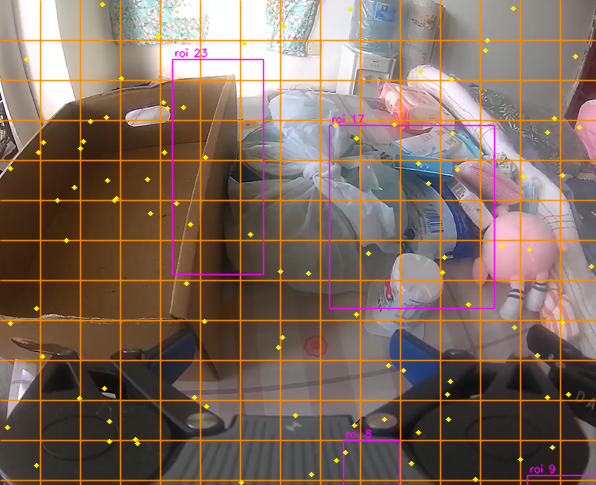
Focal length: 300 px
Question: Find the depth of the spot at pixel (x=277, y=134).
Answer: 12.0 in

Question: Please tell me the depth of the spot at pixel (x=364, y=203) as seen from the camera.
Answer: 10.5 in

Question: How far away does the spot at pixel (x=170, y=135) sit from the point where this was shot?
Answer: 17.2 in

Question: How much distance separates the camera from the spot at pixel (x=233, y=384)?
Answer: 9.0 in

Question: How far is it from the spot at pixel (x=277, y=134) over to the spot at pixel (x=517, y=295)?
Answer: 12.4 in

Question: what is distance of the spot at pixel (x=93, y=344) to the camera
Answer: 6.2 in

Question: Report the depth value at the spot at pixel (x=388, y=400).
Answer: 9.0 in

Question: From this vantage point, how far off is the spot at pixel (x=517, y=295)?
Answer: 10.7 in

